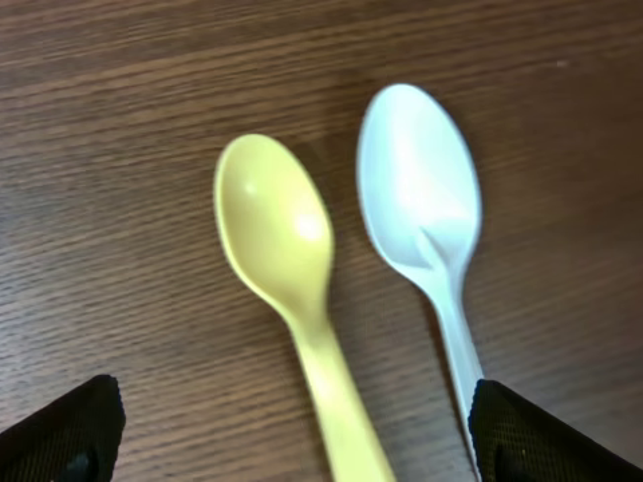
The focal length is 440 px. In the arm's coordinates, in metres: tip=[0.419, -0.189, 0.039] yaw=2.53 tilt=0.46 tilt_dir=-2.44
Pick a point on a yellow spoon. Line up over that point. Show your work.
Yellow spoon: pixel (268, 206)
Spot straight below the gripper: (278, 348)
Gap right in the image ≈ -0.004 m
Gap up in the image ≈ 0.046 m
Image right, in the arm's axes = (cos(yaw), sin(yaw)) = (cos(2.53), sin(2.53)) = (-0.819, 0.574)
Image up, in the arm's axes = (-sin(yaw), cos(yaw)) = (-0.574, -0.819)
Move = gap right * image right + gap up * image up = -0.004 * (-0.819, 0.574) + 0.046 * (-0.574, -0.819) = (-0.023, -0.040) m
Goal = tip + move = (0.419, -0.189) + (-0.023, -0.040) = (0.396, -0.229) m
Length of the move = sqrt((-0.023)^2 + (-0.040)^2) = 0.046 m
Lined up before the move (within 0.02 m)? 0.046 >= 0.02, so no
